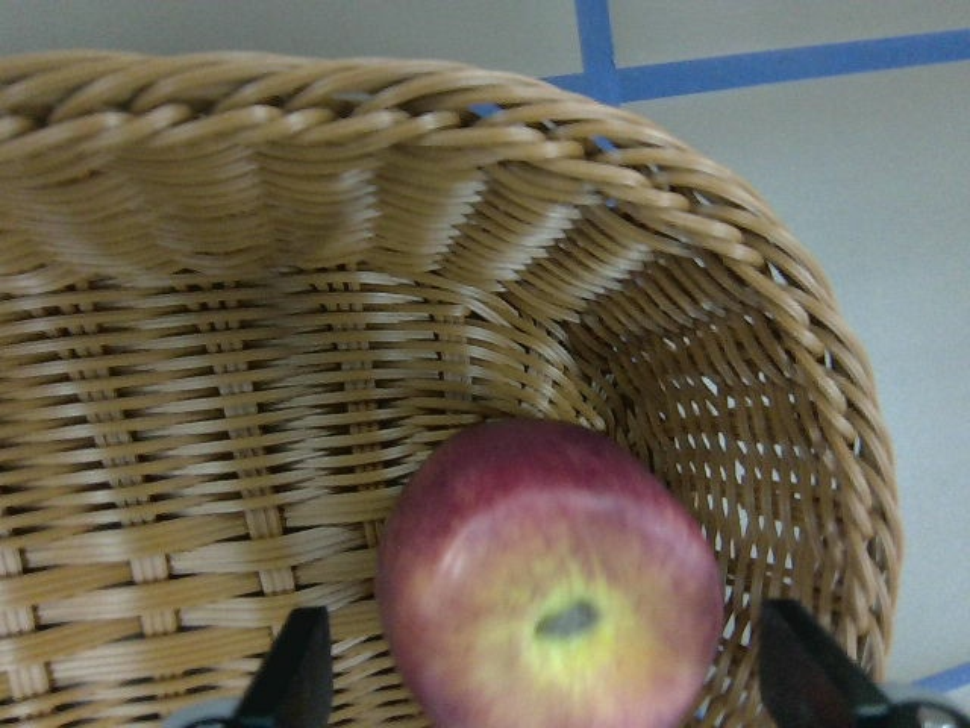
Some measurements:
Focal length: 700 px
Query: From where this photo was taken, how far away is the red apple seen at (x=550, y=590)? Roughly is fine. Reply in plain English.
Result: The red apple seen at (x=550, y=590) lies at roughly 0.16 meters from the camera.
